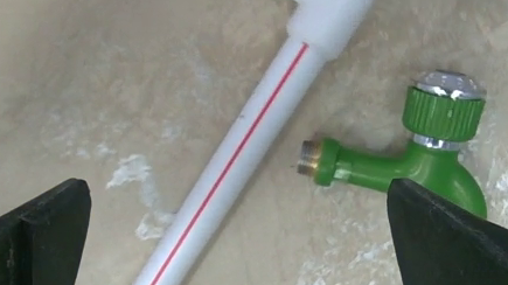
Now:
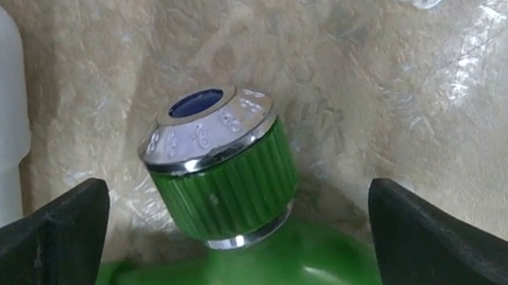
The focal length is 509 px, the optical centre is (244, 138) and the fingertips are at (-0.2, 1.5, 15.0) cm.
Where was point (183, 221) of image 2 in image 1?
[420, 118]
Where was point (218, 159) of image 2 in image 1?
[464, 97]
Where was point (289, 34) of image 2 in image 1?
[495, 69]
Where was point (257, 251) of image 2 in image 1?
[439, 157]
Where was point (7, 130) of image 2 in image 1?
[343, 43]
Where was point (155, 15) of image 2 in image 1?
[434, 28]
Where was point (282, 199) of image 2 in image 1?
[470, 133]
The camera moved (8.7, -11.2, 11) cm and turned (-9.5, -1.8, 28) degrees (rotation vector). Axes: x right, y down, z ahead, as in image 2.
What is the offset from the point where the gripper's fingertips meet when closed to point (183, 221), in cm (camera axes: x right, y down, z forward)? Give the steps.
Match in image 1: (420, 118)
Lens distortion: small
Corrected for the turn = (420, 118) rotated by (9.5, 1.8, -28) degrees = (392, -54)
Disparity in y = -54 - 221 = -275 px
Pixels from centre = -54 - 138 = -192 px
Depth = (focal length * move down - pixels from centre * move ahead) / disparity = (509 * (-11.2) - (-192) * 11) / (-275) = (-5700.8 - (-2112)) / (-275) = -3588.8 / (-275) = 13.1 cm
Right of the camera = (x - centre x) * depth / focal length = (183 - 244) * 13.1 / 509 = -1.6 cm
Down from the camera = (y - centre y) * depth / focal length = (221 - 138) * 13.1 / 509 = 2.1 cm
Offset = (right, down, depth) - fingertips = (-1.6, 2.1, 13.1) - (-0.2, 1.5, 15.0) = (-1.4, 0.6, -1.9) cm
Is that point where the fingertips would close? maybe
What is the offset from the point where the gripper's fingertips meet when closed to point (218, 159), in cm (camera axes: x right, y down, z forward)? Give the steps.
Match in image 1: (464, 97)
Lens distortion: small
Corrected for the turn = (464, 97) rotated by (9.5, 1.8, -28) degrees = (424, -98)
Disparity in y = -98 - 159 = -257 px
Pixels from centre = -98 - 138 = -236 px
Depth = (focal length * move down - pixels from centre * move ahead) / disparity = (509 * (-11.2) - (-236) * 11) / (-257) = (-5700.8 - (-2596)) / (-257) = -3104.8 / (-257) = 12.1 cm
Right of the camera = (x - centre x) * depth / focal length = (218 - 244) * 12.1 / 509 = -0.6 cm
Down from the camera = (y - centre y) * depth / focal length = (159 - 138) * 12.1 / 509 = 0.5 cm
Offset = (right, down, depth) - fingertips = (-0.6, 0.5, 12.1) - (-0.2, 1.5, 15.0) = (-0.4, -1.0, -2.9) cm
Is that point where the fingertips would close? no
